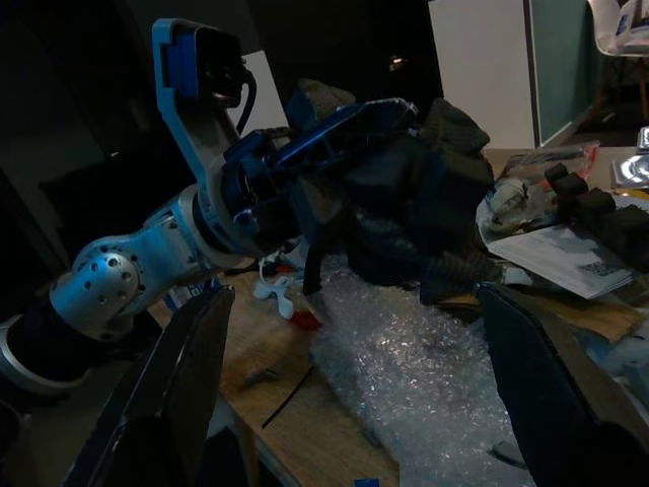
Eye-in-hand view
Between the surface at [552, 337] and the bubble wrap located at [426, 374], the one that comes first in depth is the surface at [552, 337].
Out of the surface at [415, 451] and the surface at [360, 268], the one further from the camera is the surface at [415, 451].
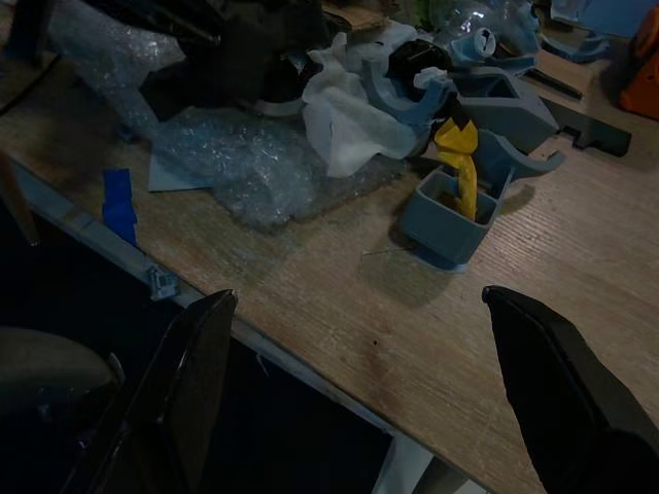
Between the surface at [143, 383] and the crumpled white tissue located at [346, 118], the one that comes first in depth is the surface at [143, 383].
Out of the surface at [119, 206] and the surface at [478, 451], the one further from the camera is the surface at [119, 206].
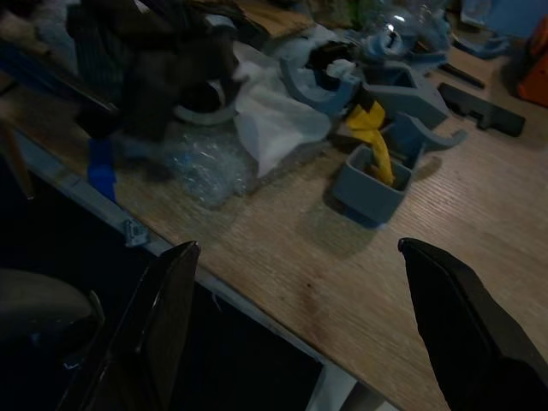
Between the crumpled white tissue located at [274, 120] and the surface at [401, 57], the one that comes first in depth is the crumpled white tissue located at [274, 120].
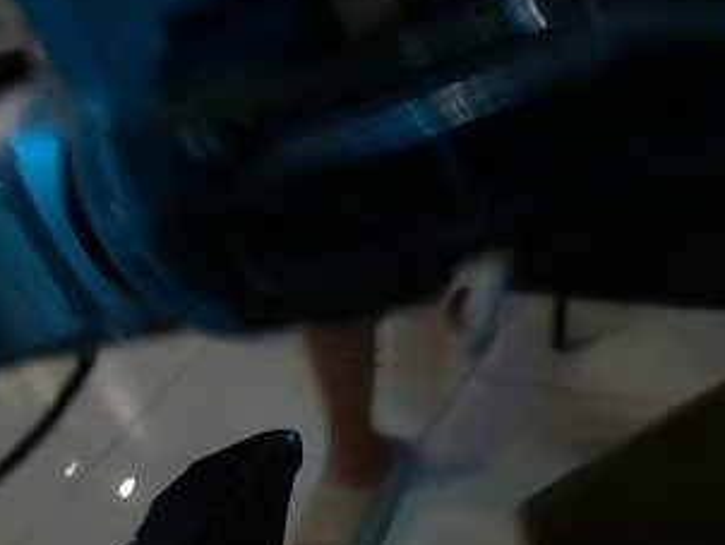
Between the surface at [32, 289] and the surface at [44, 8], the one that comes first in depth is the surface at [44, 8].
